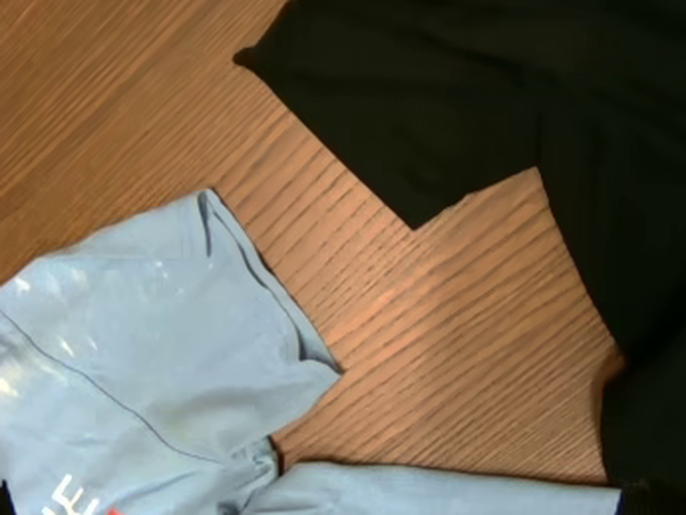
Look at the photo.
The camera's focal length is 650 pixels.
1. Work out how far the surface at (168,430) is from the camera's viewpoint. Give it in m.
approximately 0.412 m
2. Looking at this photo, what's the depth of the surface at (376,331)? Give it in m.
approximately 0.385 m
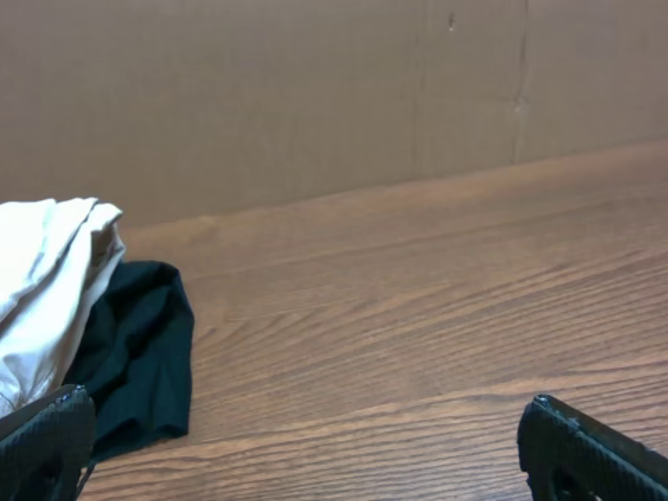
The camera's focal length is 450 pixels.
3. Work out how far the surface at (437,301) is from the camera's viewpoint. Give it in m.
approximately 0.394 m
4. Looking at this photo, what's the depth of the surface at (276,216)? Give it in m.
approximately 0.574 m
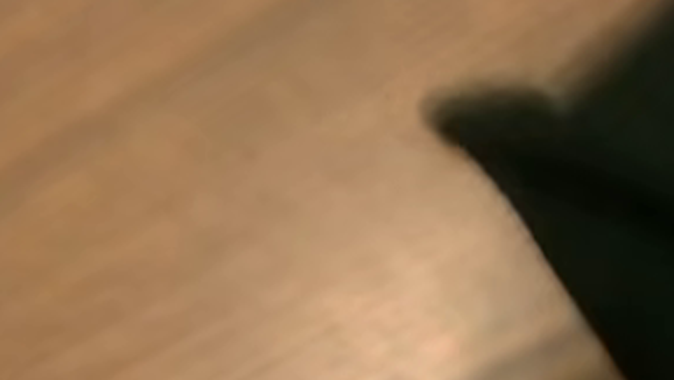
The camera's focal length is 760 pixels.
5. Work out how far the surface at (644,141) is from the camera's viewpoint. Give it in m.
approximately 0.131 m
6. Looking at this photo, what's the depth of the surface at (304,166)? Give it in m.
approximately 0.148 m
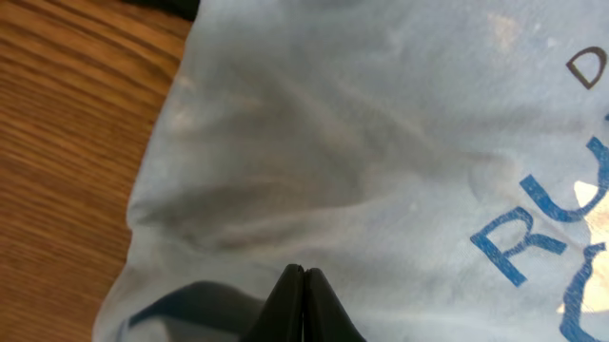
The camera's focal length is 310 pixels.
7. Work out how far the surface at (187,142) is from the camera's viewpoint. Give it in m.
approximately 0.125 m
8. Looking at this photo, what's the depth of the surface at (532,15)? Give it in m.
approximately 0.114 m
